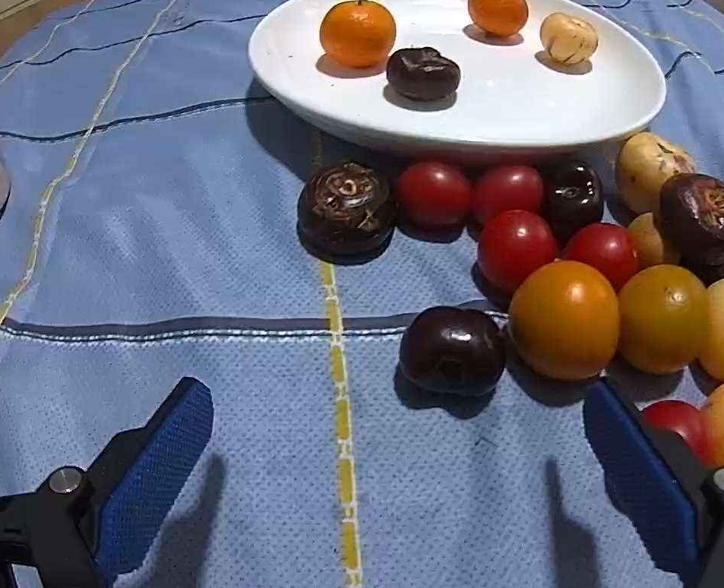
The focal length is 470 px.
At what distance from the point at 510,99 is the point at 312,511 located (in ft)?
0.773

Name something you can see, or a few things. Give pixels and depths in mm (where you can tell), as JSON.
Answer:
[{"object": "white plate", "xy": [594, 119]}, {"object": "pale yellow fruit", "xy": [569, 37], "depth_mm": 246}, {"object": "dark fruit", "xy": [453, 351], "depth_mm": 137}]

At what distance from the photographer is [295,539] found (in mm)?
125

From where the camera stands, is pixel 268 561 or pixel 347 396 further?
pixel 347 396

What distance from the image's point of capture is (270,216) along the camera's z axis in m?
0.204

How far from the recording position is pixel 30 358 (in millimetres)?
161

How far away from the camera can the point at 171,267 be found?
7.43 inches

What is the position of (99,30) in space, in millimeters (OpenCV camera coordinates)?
(-298, -279, 395)

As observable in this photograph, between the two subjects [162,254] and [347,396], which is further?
[162,254]

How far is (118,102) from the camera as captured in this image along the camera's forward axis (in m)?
0.284

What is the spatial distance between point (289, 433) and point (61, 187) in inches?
7.97

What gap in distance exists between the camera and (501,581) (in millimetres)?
112

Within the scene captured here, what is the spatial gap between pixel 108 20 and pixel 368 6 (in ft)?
1.251

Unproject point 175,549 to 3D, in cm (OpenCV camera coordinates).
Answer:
(-5.9, 8.0, 12.2)

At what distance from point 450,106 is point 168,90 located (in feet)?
0.645

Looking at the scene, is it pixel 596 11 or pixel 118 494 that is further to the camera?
pixel 596 11

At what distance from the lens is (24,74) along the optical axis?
33.8cm

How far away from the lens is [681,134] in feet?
0.772
